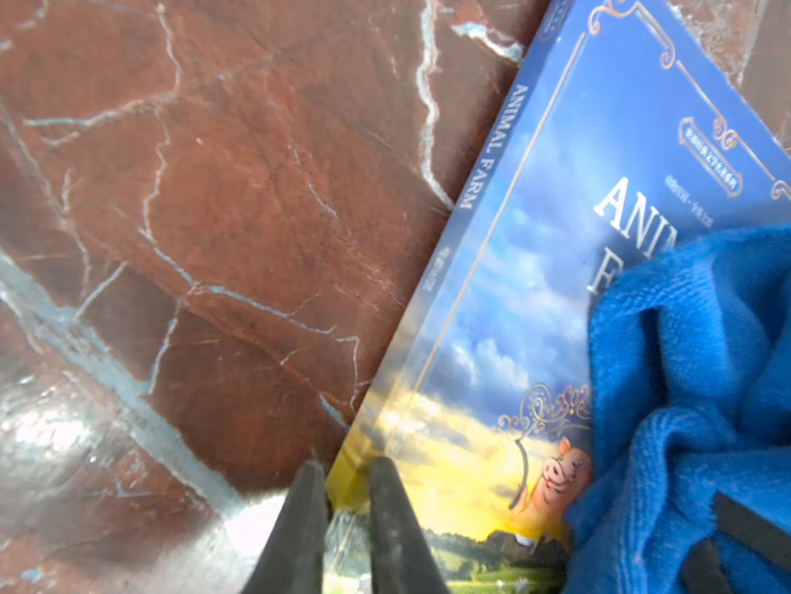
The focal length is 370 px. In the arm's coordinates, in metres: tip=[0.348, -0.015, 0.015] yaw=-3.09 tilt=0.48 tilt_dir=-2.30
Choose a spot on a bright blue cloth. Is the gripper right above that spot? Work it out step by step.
Bright blue cloth: at (734, 368)
Where the gripper would land: (346, 475)
Error right in the picture ≈ 0.130 m
Error up in the picture ≈ 0.014 m
Picture right, in the arm's axes = (cos(yaw), sin(yaw)) = (cos(-3.09), sin(-3.09)) = (-0.999, -0.052)
Picture up, in the arm's axes = (-sin(yaw), cos(yaw)) = (0.052, -0.999)
Move = error right × picture right + error up × picture up = 0.130 × (-0.999, -0.052) + 0.014 × (0.052, -0.999) = (-0.129, -0.021) m
Target = tip + move = (0.348, -0.015) + (-0.129, -0.021) = (0.219, -0.036) m
Length of the move = √((-0.129)² + (-0.021)²) = 0.131 m
Lined up (within 0.02 m)? 0.131 ≥ 0.02, so no
